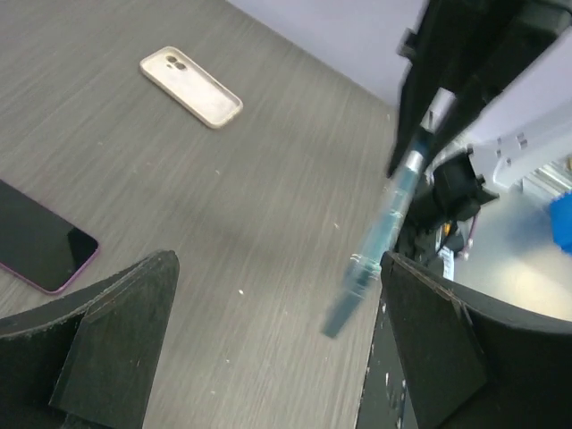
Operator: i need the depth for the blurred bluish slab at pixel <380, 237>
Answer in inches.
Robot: 6.7 inches
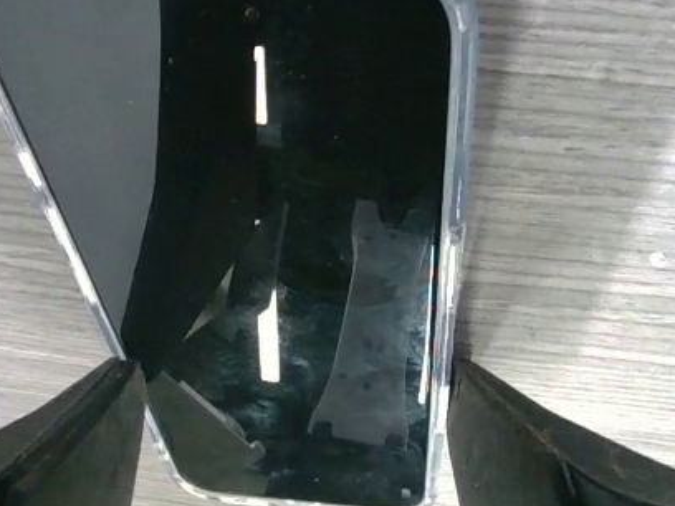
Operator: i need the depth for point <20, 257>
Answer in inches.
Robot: 5.6 inches
